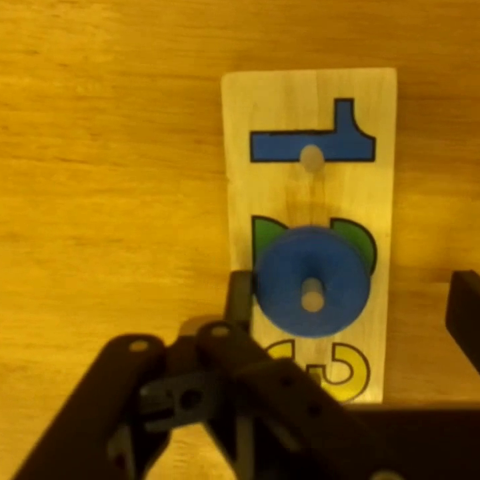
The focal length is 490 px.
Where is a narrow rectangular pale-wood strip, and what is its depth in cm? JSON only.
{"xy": [309, 87], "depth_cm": 16.0}
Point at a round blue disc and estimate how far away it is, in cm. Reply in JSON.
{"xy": [343, 286], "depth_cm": 16.0}
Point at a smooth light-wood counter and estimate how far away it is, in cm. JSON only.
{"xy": [43, 201], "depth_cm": 17.8}
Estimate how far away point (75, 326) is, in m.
0.193
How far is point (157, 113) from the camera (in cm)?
16.7
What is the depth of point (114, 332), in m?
0.192
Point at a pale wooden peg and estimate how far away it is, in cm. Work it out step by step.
Position in the image: (313, 297)
Edges: (312, 278), (312, 312)
Span in pixels = 312 - 278 = 34 px
Real span ~ 1.1 cm
Depth = focal length * real span / span in pixels = 490 * 1.1 / 34 = 15.9 cm
